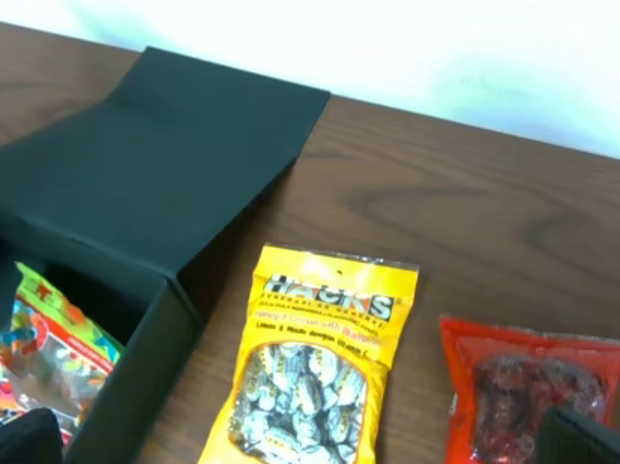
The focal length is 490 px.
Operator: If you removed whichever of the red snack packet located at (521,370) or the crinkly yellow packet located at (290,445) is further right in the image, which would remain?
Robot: the crinkly yellow packet
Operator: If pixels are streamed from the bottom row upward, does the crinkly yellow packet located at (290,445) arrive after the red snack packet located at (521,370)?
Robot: no
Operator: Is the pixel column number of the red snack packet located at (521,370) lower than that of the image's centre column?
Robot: no
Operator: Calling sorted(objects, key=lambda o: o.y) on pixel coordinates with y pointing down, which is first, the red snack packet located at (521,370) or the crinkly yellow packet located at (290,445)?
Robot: the red snack packet
